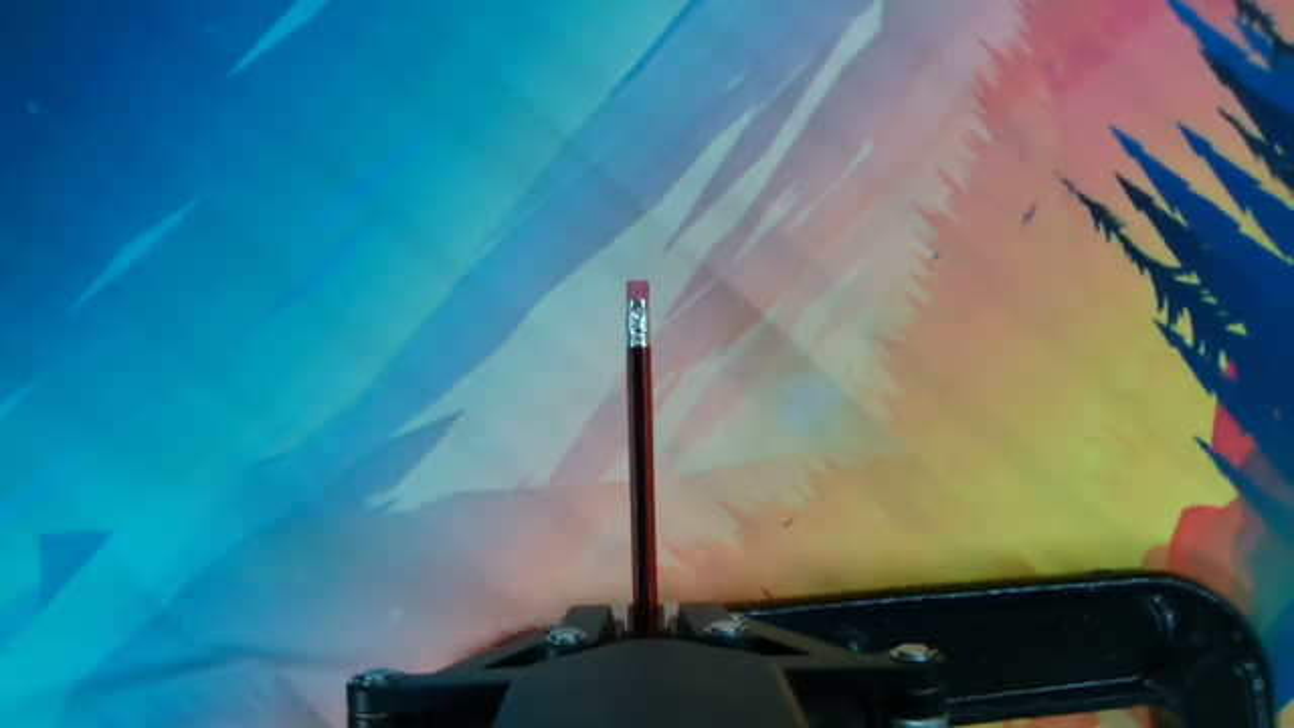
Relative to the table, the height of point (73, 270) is 0 mm.
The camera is 317 mm above the table.
